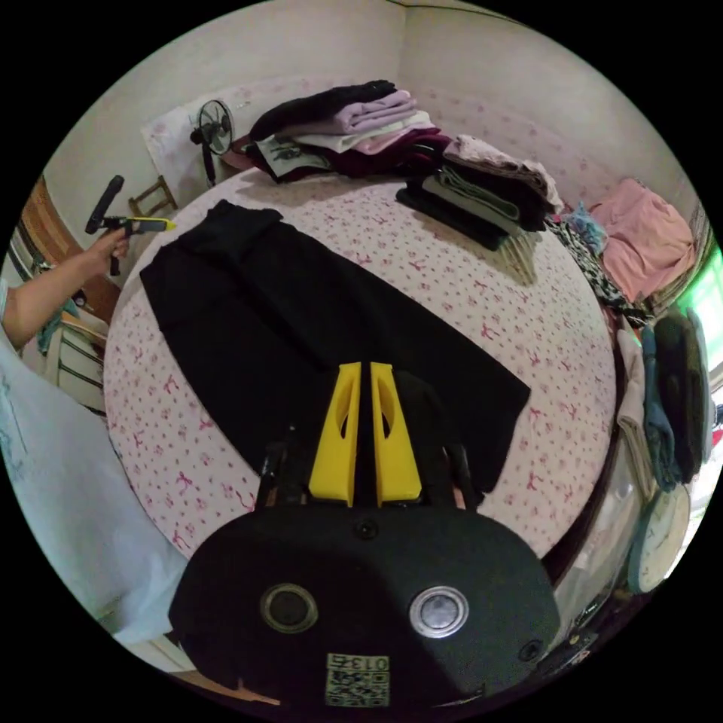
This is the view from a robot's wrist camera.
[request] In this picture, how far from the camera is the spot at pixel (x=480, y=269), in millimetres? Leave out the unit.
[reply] 332
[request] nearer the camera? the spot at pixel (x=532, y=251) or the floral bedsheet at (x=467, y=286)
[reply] floral bedsheet at (x=467, y=286)
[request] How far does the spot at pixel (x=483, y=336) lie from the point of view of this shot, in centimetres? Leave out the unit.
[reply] 27.7
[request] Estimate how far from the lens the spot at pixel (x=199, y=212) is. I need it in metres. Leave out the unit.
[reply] 0.407
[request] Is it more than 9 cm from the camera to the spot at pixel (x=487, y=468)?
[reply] yes
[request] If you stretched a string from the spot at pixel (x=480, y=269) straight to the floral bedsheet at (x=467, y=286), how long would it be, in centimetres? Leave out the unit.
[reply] 6.6
